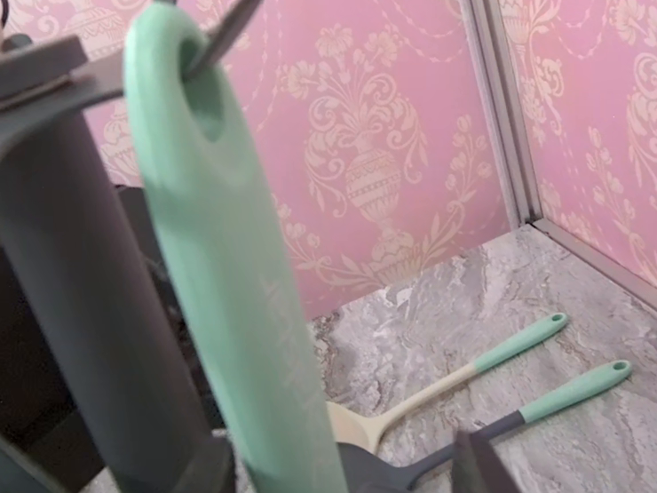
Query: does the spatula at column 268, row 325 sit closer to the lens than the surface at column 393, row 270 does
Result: Yes.
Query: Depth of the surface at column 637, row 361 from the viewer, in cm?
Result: Approximately 57.1cm.
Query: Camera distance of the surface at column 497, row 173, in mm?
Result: Approximately 872mm.
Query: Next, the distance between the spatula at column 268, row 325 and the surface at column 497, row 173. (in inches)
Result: Approximately 32.4in.
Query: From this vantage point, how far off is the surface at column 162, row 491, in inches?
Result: Approximately 4.8in.
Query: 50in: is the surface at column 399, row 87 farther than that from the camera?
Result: No.
